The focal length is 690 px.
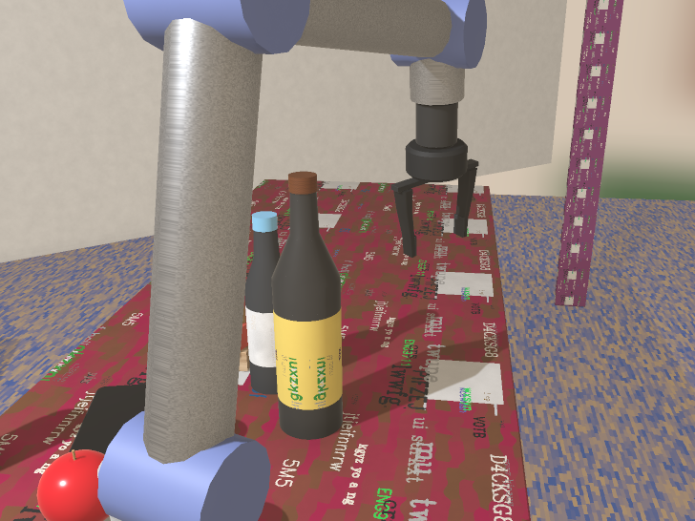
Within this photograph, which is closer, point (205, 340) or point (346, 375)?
point (205, 340)

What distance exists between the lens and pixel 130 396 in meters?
0.861

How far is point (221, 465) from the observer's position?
40.5cm

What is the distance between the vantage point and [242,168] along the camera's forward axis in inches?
15.68

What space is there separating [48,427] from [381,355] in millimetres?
437

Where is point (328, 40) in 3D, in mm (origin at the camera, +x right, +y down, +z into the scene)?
(-13, -156, 487)

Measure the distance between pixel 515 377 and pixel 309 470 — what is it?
1.926 metres

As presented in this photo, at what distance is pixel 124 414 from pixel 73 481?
200mm

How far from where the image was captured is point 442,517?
2.177 ft

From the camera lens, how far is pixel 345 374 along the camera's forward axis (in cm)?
92.1

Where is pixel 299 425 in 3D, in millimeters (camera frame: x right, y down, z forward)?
(-55, 188, 780)

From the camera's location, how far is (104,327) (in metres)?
1.063

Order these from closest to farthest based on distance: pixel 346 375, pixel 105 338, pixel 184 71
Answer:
1. pixel 184 71
2. pixel 346 375
3. pixel 105 338

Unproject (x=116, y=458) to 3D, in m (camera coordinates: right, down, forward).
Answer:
(-0.144, 0.123, 0.427)

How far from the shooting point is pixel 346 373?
3.030ft

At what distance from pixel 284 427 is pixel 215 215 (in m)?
0.461

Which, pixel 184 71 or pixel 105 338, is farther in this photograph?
pixel 105 338

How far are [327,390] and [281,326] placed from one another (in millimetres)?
93

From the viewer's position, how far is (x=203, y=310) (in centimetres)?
40.0

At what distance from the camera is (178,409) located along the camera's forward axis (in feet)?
1.339

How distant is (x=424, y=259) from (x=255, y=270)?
0.563 metres

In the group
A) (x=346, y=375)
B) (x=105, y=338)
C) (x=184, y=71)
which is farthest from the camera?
(x=105, y=338)
